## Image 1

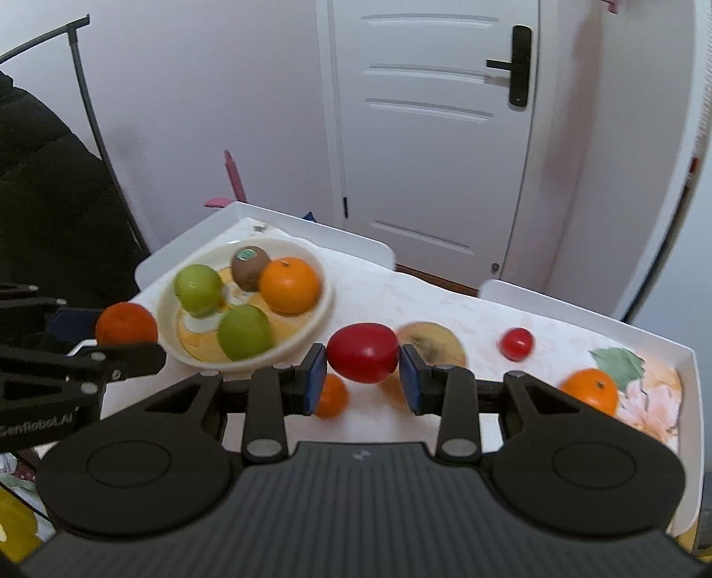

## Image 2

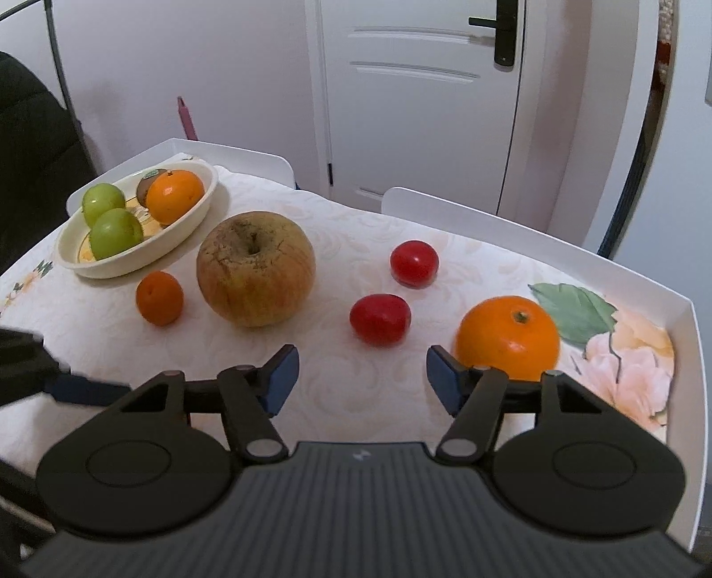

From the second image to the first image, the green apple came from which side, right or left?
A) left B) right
A)
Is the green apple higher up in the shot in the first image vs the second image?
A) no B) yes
A)
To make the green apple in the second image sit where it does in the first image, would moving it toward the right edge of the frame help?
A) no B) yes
B)
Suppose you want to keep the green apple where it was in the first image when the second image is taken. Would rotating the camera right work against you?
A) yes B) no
A)
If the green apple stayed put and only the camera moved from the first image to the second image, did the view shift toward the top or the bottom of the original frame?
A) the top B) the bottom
B)
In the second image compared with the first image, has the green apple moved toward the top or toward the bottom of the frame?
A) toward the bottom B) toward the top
B)
